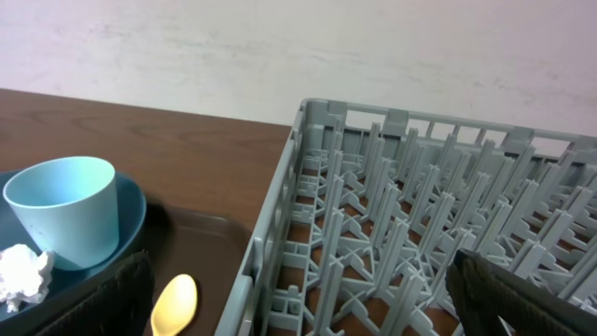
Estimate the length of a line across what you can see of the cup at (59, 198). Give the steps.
Physical size ≈ 9.9 cm
Edge pixels: (57, 158), (64, 269)
Size in pixels = √((64 - 57)² + (269 - 158)²) = 111 px
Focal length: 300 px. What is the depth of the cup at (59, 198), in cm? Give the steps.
Distance = focal length × physical size / size in pixels = 300 × 9.9 / 111 = 26.8 cm
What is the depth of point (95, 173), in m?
0.28
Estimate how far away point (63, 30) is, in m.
0.57
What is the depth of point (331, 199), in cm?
29.8
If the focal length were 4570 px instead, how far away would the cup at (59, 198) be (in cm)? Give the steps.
Distance = focal length × physical size / size in pixels = 4570 × 9.9 / 111 = 407.6 cm
